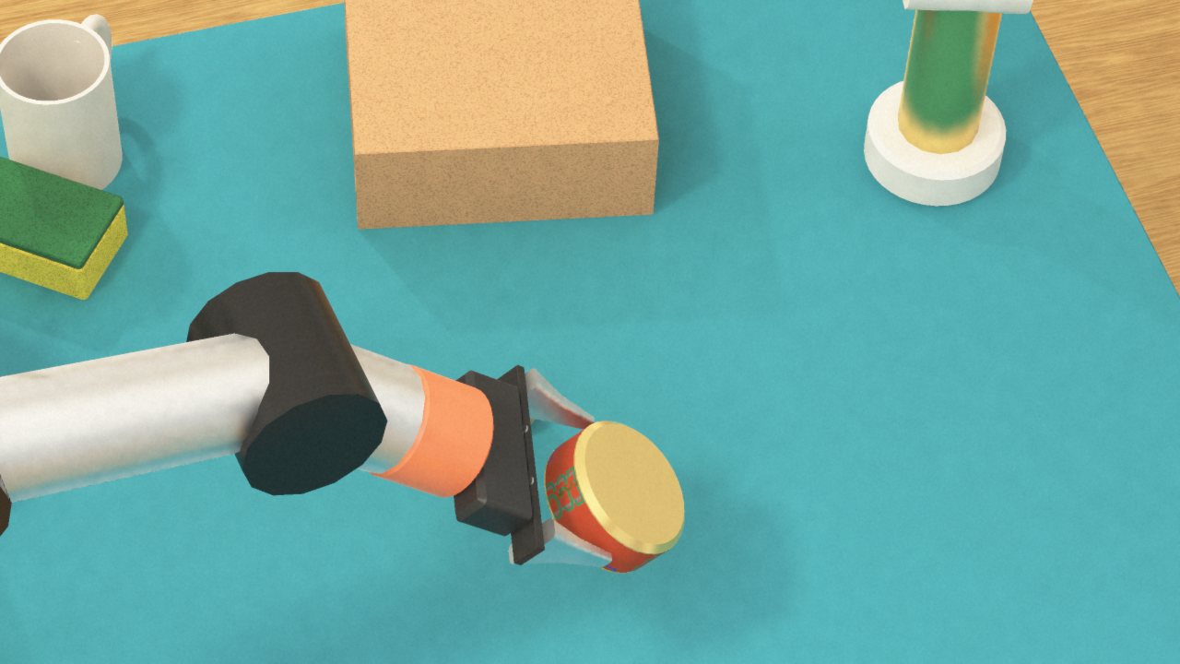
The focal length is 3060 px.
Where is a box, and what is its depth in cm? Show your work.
Location: (499, 111)
Endpoints: (351, 114), (652, 99)
Size in the image = √((652 − 351)² + (114 − 99)²) = 301 px
Physical size ≈ 20.0 cm
Depth = focal length × physical size / size in the image = 3060 × 20.0 / 301 = 203.3 cm
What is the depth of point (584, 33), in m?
2.071
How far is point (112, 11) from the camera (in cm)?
313.5
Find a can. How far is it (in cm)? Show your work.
Location: (616, 494)
Endpoints: (574, 436), (656, 557)
Size in the image = √((656 − 574)² + (557 − 436)²) = 146 px
Physical size ≈ 8.3 cm
Depth = focal length × physical size / size in the image = 3060 × 8.3 / 146 = 174.0 cm
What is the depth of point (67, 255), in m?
1.988
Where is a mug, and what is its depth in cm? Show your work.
Location: (70, 124)
Endpoints: (51, 20), (65, 177)
Size in the image = √((65 − 51)² + (177 − 20)²) = 158 px
Physical size ≈ 10.5 cm
Depth = focal length × physical size / size in the image = 3060 × 10.5 / 158 = 203.4 cm
